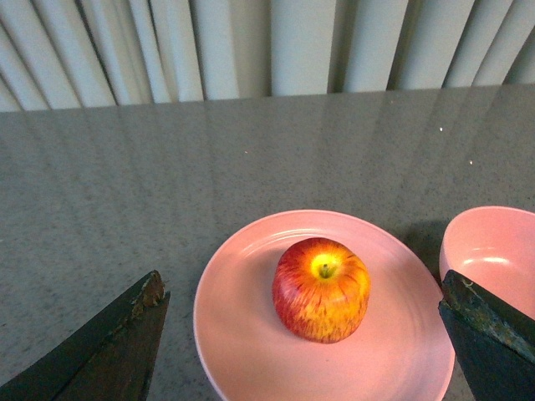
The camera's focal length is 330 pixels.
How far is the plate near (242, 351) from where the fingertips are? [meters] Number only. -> 0.174
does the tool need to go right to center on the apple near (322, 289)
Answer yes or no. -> yes
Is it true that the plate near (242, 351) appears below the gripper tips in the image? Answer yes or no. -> yes
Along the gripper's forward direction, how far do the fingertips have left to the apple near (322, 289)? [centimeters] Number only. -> 8.5
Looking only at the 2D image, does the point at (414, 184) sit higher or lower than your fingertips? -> higher
